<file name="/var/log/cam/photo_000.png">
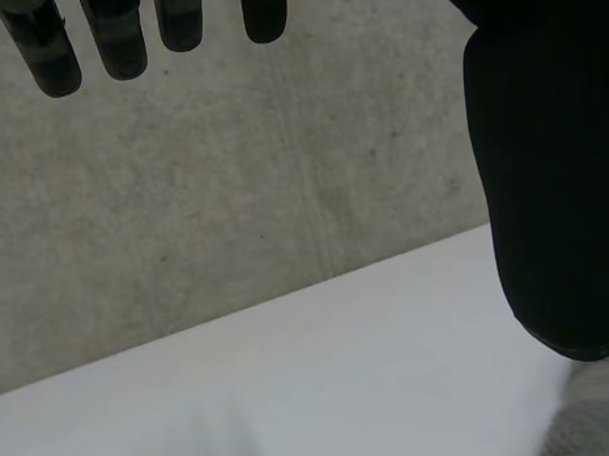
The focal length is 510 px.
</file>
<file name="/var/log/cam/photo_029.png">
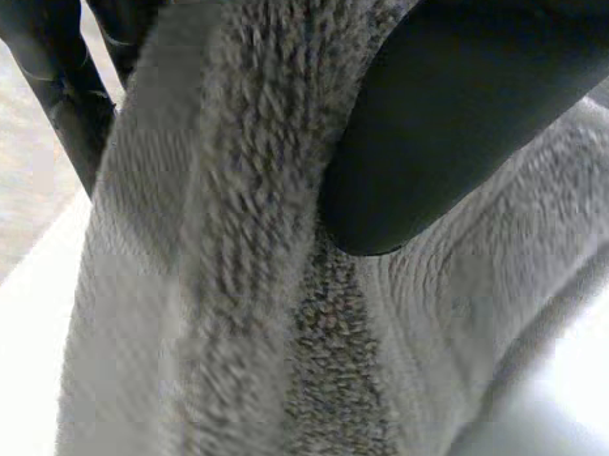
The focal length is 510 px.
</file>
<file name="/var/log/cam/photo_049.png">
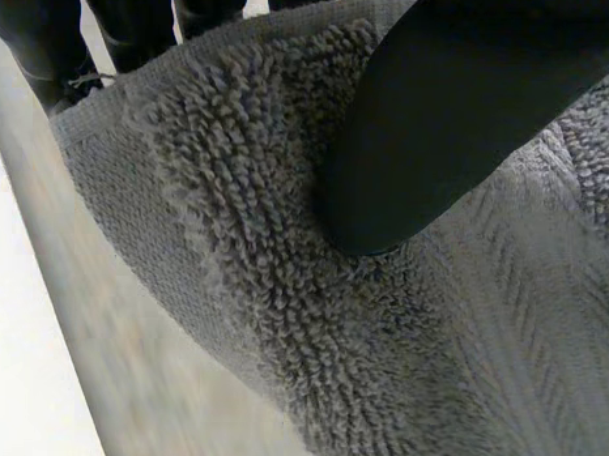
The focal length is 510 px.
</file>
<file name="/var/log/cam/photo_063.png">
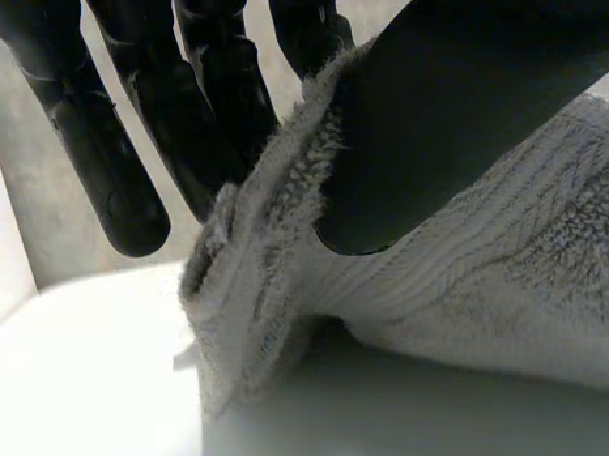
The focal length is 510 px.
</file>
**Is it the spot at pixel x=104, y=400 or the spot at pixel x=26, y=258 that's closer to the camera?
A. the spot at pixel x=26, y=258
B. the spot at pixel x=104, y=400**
B. the spot at pixel x=104, y=400

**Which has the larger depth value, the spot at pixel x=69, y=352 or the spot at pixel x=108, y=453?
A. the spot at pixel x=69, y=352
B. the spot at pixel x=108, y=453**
A. the spot at pixel x=69, y=352

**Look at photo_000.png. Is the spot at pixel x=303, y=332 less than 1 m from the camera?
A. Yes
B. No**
A. Yes

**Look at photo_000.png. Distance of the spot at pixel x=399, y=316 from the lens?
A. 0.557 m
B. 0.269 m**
A. 0.557 m

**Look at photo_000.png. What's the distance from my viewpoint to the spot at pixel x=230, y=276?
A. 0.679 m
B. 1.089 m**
A. 0.679 m

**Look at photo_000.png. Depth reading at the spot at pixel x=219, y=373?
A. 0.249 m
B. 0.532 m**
B. 0.532 m

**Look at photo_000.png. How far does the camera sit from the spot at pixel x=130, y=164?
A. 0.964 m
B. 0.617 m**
B. 0.617 m

